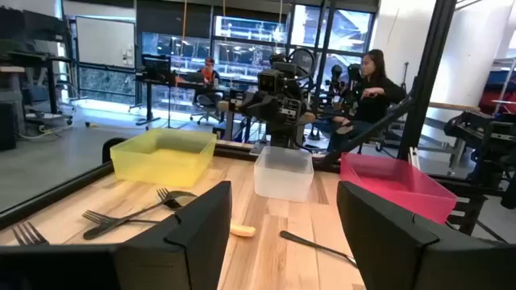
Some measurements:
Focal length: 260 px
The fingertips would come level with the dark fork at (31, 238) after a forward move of 0.188 m.
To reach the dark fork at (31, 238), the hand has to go left.
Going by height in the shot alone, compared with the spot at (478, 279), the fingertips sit higher.
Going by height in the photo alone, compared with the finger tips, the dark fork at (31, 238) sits lower.
